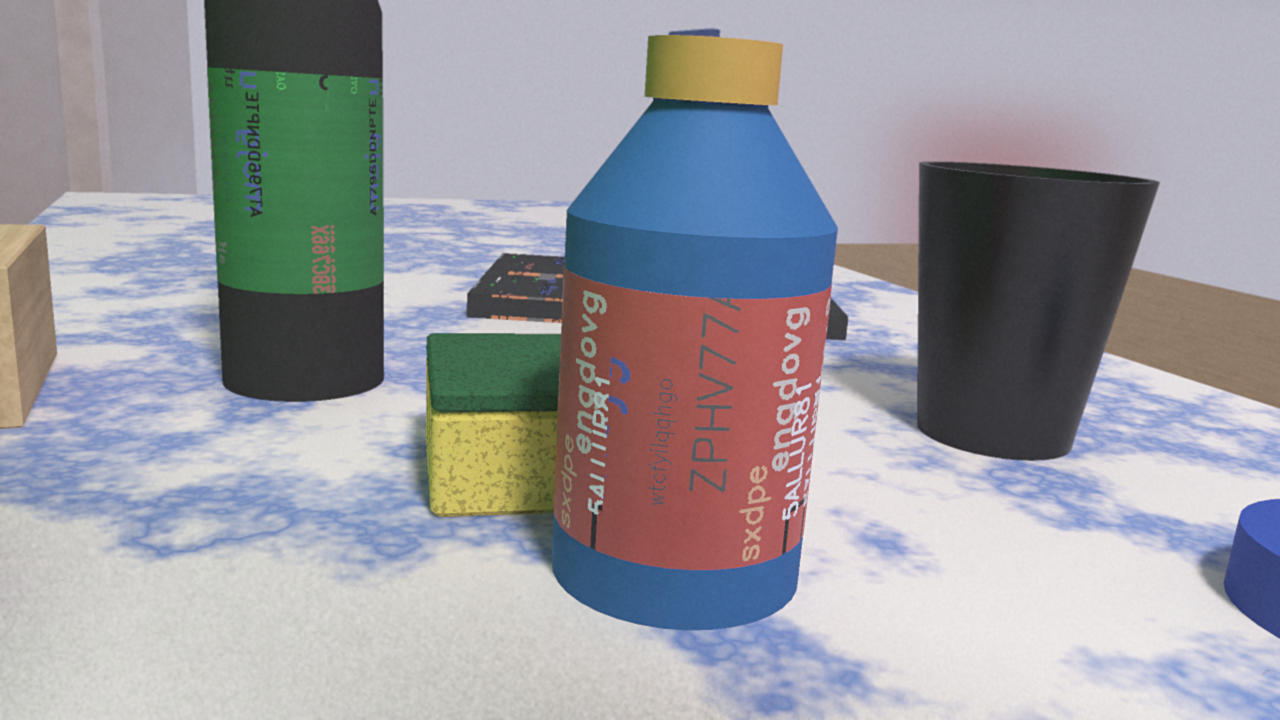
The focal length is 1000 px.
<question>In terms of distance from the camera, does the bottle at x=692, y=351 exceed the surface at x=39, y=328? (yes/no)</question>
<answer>No</answer>
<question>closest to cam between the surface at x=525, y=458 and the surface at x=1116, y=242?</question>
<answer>The surface at x=525, y=458</answer>
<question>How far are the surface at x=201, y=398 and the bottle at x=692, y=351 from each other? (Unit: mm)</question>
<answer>228 mm</answer>
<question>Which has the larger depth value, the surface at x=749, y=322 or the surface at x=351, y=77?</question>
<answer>The surface at x=351, y=77</answer>
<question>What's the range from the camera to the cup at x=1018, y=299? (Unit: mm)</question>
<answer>329 mm</answer>
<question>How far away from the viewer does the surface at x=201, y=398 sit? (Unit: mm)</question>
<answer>360 mm</answer>
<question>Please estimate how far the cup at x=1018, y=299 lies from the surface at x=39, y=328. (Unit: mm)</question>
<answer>343 mm</answer>
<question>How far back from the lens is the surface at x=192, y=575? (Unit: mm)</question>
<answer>235 mm</answer>
